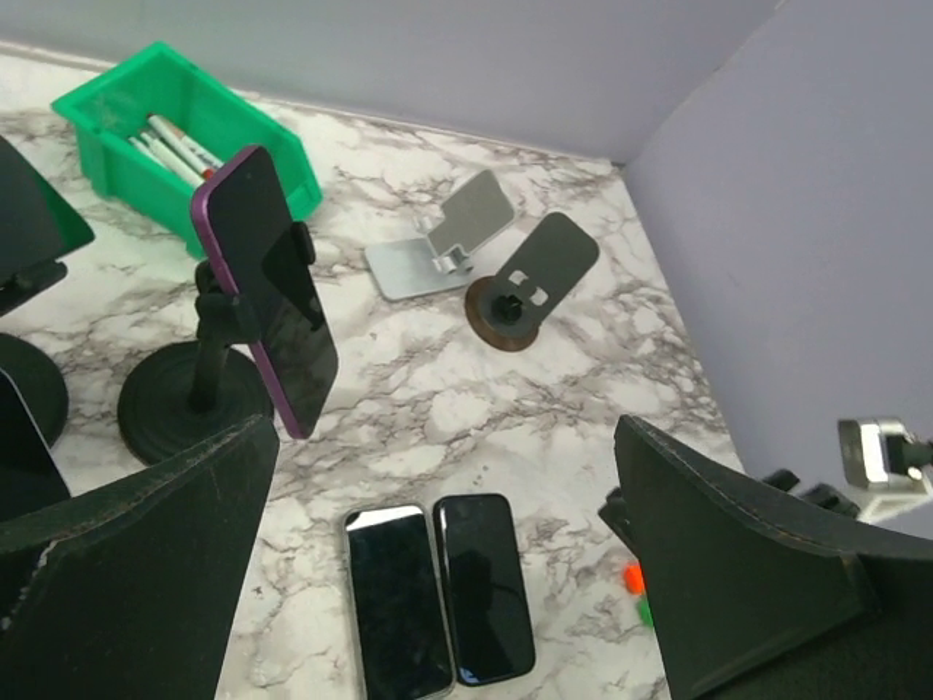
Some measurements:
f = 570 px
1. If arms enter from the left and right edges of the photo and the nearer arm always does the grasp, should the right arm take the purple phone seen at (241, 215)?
No.
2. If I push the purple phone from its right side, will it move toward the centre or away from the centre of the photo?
Away from the centre.
